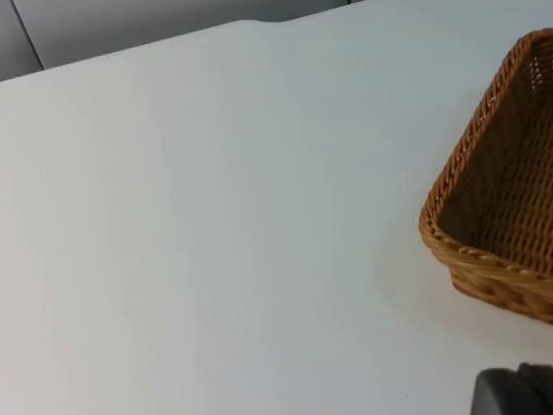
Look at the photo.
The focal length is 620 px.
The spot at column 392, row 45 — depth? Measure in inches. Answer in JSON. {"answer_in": 27.5}
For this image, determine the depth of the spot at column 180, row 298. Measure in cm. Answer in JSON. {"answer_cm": 48.9}
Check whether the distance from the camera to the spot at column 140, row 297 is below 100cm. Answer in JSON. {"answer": true}
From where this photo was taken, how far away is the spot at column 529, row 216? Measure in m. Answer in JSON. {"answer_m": 0.505}
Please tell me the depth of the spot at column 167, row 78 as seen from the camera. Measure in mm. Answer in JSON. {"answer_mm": 704}
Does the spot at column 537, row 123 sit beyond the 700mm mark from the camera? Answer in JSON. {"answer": false}
